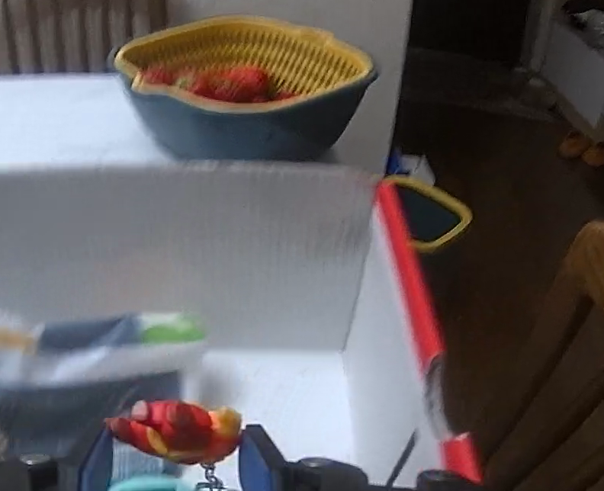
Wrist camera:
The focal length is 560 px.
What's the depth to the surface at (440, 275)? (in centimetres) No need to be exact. 154
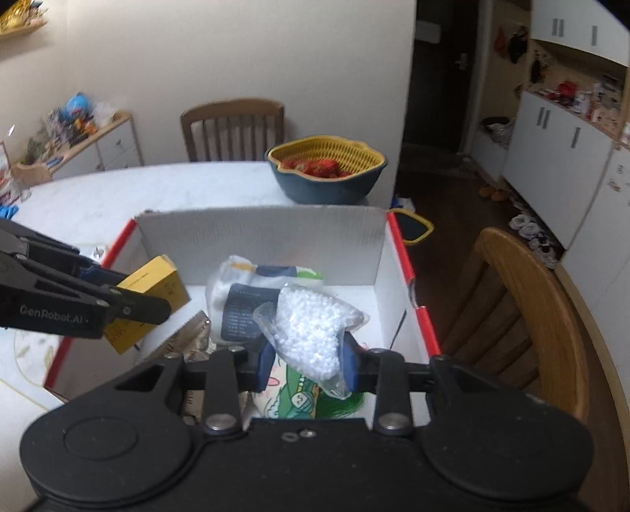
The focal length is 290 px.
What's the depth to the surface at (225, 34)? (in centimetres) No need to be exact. 89
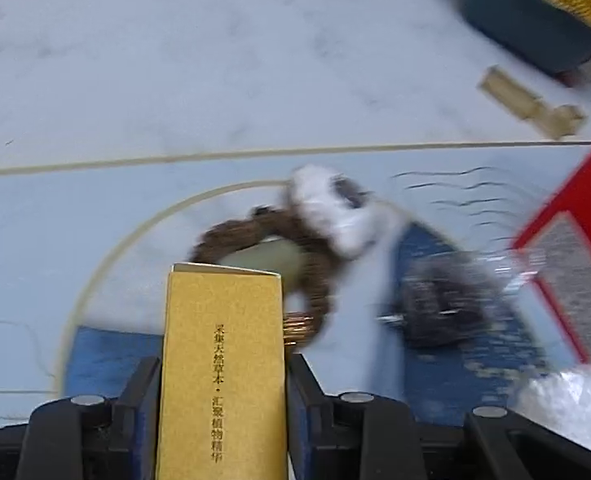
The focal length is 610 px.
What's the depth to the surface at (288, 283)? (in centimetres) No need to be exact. 26
